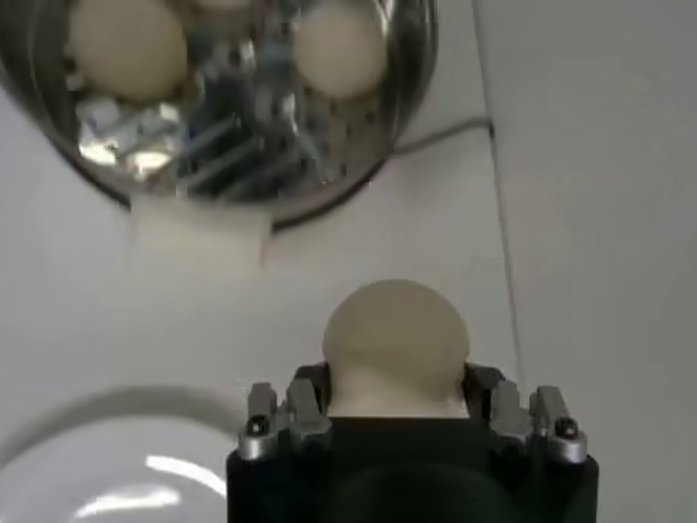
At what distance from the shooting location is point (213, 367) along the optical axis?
1.520 ft

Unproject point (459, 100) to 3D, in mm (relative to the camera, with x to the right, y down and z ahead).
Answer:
(140, -202, 578)

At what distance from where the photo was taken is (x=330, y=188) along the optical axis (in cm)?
34.2

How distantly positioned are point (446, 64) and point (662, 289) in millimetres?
385

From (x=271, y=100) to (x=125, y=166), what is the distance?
4.74 inches

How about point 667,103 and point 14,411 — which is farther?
point 14,411

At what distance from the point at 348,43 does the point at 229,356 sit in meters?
0.307

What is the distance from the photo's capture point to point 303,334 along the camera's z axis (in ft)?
1.592

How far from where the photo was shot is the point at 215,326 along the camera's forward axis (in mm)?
471

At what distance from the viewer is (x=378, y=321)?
226 millimetres

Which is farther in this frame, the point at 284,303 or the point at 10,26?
the point at 284,303

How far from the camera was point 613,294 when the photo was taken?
38.0 cm

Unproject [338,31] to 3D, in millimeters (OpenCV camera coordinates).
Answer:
(-7, -174, 353)

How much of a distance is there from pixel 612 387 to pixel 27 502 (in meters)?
0.504

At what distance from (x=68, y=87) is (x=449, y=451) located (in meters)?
0.359

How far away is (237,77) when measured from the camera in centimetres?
37.3

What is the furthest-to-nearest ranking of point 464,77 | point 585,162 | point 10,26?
point 464,77
point 585,162
point 10,26

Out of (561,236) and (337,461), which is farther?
(561,236)

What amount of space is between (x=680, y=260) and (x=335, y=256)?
31.5 centimetres

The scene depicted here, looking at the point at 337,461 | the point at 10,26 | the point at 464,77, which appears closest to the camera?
the point at 337,461

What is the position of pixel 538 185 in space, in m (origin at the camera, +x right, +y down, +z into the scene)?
(0.203, -0.081, 0.484)

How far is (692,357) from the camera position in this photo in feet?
1.020

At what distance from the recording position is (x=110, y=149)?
34.4cm
